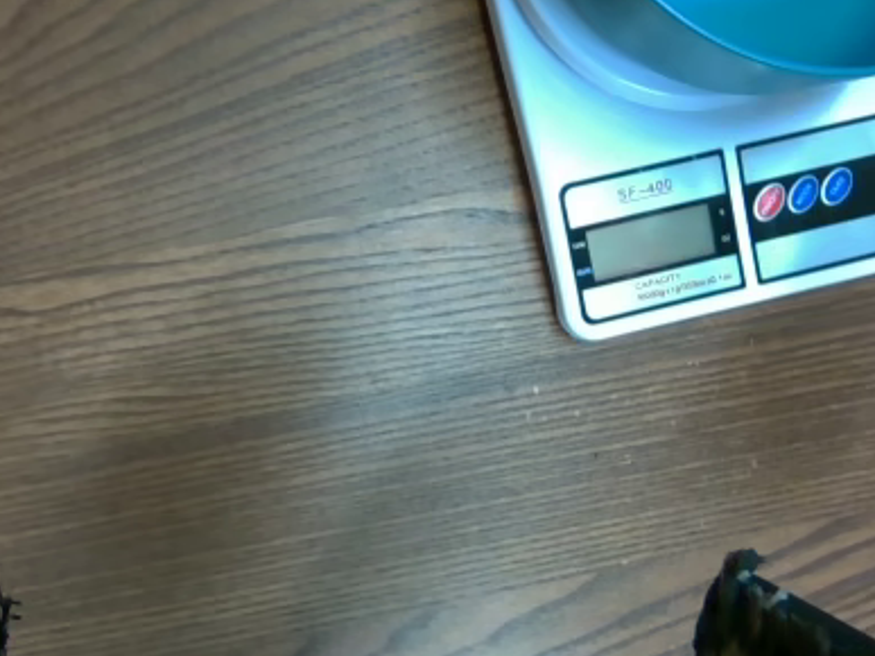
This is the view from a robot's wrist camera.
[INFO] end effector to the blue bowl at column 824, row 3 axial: 230 mm
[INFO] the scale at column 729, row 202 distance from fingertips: 259 mm
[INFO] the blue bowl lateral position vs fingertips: Right 173 mm
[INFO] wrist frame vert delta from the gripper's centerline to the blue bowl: Up 66 mm
